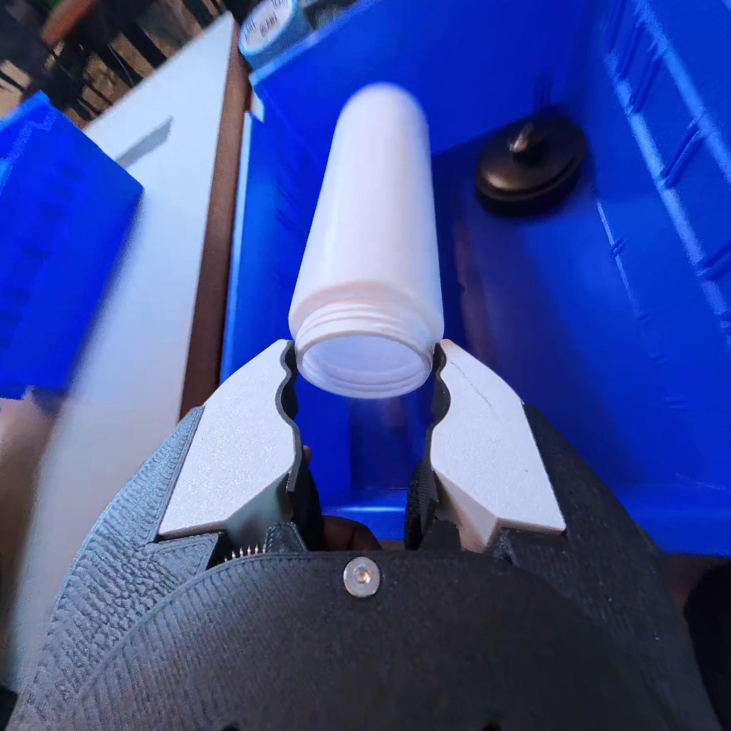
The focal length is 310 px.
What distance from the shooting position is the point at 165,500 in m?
0.065

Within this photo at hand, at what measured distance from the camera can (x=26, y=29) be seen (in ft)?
4.335

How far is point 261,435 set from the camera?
80mm

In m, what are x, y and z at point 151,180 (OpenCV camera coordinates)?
(-0.271, -0.234, 0.390)

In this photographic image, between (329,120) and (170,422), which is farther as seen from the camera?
(170,422)

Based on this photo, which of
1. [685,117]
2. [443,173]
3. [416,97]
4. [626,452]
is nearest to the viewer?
[685,117]

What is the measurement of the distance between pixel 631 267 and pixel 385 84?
7.81 inches

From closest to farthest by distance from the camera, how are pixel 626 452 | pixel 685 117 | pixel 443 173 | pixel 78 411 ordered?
pixel 685 117
pixel 626 452
pixel 443 173
pixel 78 411

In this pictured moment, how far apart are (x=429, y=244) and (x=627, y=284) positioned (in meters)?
0.128

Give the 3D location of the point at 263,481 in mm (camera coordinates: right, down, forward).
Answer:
(-23, 26, 69)

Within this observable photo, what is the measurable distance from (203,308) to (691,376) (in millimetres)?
342

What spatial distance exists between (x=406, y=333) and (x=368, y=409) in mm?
118

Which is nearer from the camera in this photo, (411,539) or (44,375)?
(411,539)

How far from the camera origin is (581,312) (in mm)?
182

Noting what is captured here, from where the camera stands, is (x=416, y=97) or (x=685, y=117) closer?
(x=685, y=117)

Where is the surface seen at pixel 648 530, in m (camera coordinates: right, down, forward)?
(0.103, 0.060, 0.112)

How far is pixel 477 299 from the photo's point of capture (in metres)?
0.210

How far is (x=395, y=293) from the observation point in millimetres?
115

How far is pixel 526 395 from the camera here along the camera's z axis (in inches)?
7.20

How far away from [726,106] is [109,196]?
0.507m

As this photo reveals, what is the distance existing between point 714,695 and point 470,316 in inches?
7.78

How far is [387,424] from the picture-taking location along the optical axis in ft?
0.695

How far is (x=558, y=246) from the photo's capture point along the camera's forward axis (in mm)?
198
